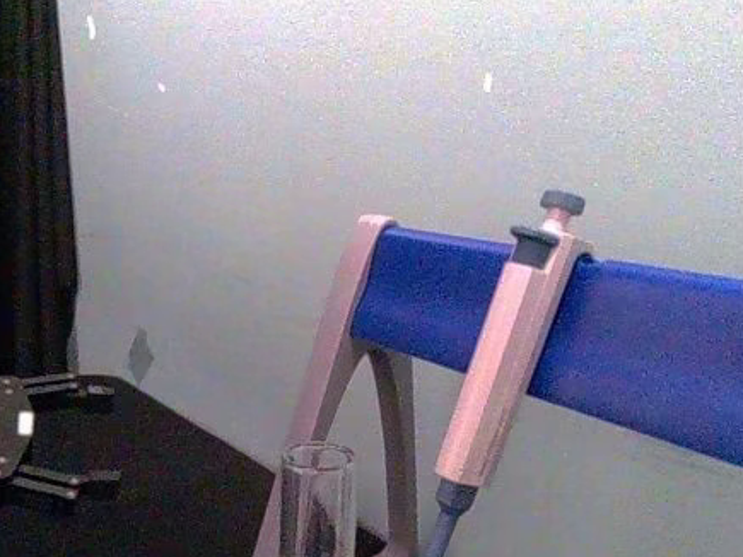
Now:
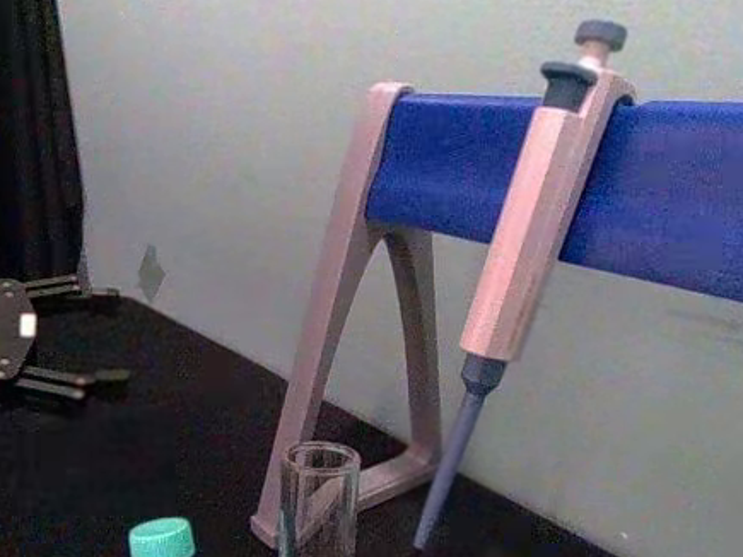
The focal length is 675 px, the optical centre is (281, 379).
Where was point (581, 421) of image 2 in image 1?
[551, 530]
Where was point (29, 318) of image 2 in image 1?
[27, 416]
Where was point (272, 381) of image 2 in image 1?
[259, 475]
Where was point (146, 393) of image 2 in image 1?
[130, 479]
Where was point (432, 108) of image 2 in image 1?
[414, 243]
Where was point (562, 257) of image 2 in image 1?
[530, 391]
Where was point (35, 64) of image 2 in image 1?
[40, 153]
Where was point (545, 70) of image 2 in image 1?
[514, 232]
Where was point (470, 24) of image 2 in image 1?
[450, 159]
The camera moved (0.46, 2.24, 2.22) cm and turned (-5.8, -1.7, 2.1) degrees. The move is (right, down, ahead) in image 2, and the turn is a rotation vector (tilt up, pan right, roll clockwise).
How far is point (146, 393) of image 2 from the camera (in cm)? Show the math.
Same point in image 1: (130, 479)
Lens distortion: small
With the camera's turn undone = (130, 479) rotated by (5.8, 1.7, -2.1) degrees = (155, 415)
Disparity in y = 415 − 393 = 22 px
Pixels from centre = 415 − 379 = 36 px
Depth = (focal length × move down − pixels from centre × move ahead) / disparity = (675 × 2.24 − 36 × 2.22) / 22 = (1512 − 79.92) / 22 = 1432.08 / 22 = 65.1 cm
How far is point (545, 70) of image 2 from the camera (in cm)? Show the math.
Same point in image 1: (514, 232)
Lens distortion: small
With the camera's turn undone = (514, 232) rotated by (5.8, 1.7, -2.1) degrees = (537, 147)
Disparity in y = 147 − 70 = 77 px
Pixels from centre = 147 − 379 = -232 px
Depth = (focal length × move down − pixels from centre × move ahead) / disparity = (675 × 2.24 − (-232) × 2.22) / 77 = (1512 − (-515.04)) / 77 = 2027.04 / 77 = 26.3 cm
